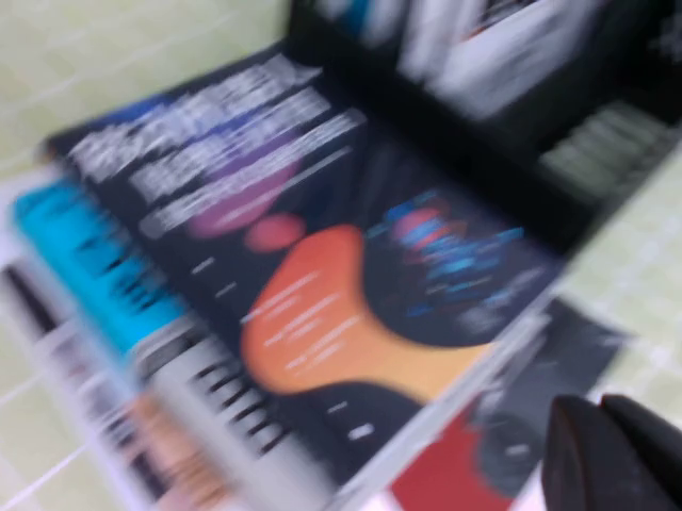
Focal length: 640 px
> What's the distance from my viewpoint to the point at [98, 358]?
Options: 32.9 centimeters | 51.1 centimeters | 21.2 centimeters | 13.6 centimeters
32.9 centimeters
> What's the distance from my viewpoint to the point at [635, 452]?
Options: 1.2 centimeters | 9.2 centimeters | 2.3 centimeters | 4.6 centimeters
9.2 centimeters
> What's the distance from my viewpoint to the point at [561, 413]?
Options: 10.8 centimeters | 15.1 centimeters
10.8 centimeters
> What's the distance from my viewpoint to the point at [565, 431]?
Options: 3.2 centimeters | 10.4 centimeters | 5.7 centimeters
10.4 centimeters
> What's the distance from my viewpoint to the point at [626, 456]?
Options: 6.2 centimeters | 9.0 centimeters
9.0 centimeters
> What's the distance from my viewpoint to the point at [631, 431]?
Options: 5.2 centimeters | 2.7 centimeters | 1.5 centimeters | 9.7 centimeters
9.7 centimeters
